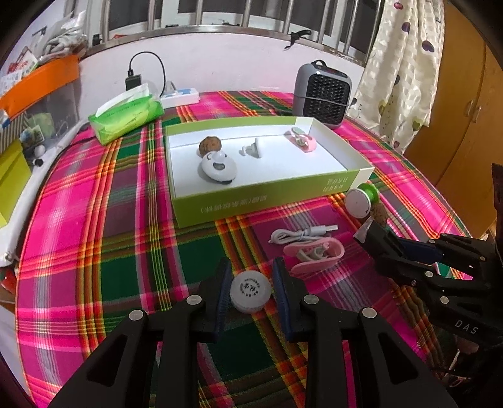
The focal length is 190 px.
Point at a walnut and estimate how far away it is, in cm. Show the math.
Location: (210, 145)
Endpoints: (198, 149), (220, 140)
Size in the image = √((220 - 198)² + (149 - 140)²) = 24 px
Actual size ≈ 2.9 cm
Distance = focal length · actual size / size in the image = 190 · 2.9 / 24 = 23.0 cm
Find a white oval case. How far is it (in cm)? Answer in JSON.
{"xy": [217, 168], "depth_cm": 19.4}
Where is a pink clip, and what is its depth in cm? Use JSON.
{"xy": [302, 140], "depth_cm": 26.9}
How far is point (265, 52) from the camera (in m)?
0.449
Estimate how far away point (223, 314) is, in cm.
8.2
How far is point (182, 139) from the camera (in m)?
0.242
